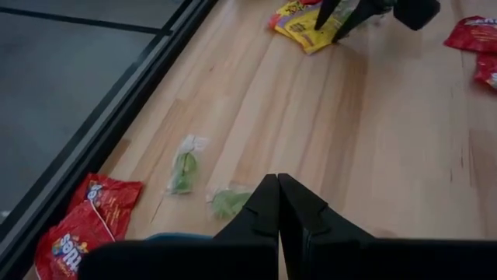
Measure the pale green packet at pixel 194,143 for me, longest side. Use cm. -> About 6.8 cm
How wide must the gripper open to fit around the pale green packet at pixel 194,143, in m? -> About 0.028 m
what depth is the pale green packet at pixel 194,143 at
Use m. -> About 0.288 m
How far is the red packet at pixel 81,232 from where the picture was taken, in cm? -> About 23.9 cm
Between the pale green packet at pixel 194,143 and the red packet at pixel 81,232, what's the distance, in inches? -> About 5.5 in
